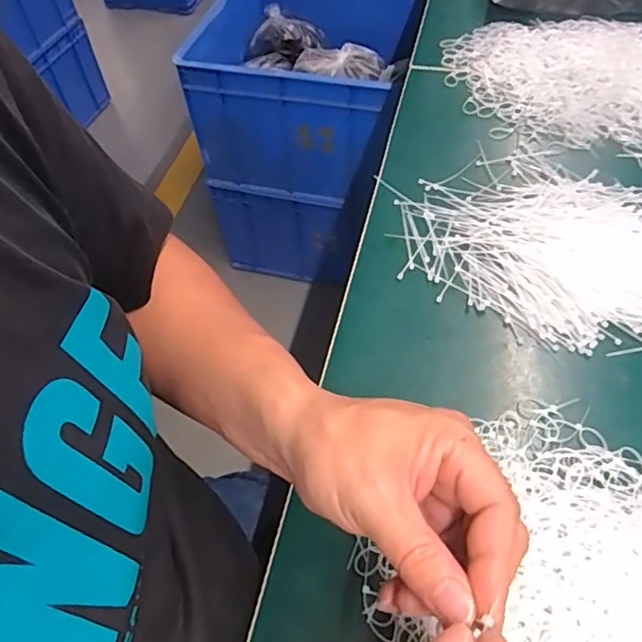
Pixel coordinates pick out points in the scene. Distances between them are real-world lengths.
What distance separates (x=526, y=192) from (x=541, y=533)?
0.306m

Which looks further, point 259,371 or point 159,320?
point 159,320

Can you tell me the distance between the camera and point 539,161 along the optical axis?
1.777ft

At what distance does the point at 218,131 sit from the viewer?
3.686 feet

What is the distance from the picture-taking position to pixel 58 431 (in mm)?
217

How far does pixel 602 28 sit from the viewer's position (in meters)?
0.658

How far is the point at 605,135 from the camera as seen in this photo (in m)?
0.559

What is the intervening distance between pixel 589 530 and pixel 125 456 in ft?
0.836

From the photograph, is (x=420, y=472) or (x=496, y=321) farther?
(x=496, y=321)

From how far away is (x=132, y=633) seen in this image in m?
0.241

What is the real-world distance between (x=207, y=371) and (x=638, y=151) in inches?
18.77

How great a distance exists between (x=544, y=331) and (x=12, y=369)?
0.361 meters

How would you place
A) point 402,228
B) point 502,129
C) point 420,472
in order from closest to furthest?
point 420,472
point 402,228
point 502,129

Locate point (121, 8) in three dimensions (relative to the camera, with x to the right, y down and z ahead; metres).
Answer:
(-0.846, -1.331, 2.345)

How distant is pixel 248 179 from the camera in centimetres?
120.2

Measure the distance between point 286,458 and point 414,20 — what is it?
3.691ft

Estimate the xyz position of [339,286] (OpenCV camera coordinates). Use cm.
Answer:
(4.7, -8.8, 142.1)

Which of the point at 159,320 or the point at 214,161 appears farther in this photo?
the point at 214,161

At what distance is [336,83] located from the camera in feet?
3.172

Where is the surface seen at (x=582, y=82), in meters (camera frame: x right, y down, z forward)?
(0.279, -0.255, 0.592)

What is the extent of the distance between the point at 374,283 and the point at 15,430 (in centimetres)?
31.5

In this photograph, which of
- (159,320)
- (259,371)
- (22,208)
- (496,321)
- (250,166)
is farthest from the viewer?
(250,166)

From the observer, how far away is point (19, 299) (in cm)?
20.8
